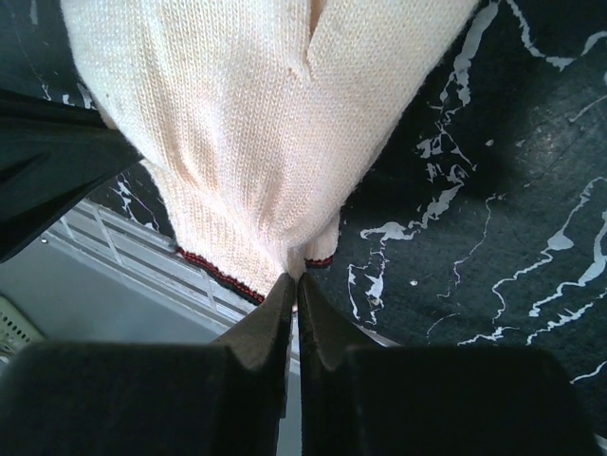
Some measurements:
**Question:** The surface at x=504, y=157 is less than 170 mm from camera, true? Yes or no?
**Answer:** yes

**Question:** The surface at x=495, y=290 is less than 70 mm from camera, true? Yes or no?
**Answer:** no

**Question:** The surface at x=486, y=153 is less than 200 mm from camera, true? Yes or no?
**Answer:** yes

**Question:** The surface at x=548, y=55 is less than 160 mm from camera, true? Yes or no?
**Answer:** yes

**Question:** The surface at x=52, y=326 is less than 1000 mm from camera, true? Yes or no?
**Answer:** yes

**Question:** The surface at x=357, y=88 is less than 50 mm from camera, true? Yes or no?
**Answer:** no

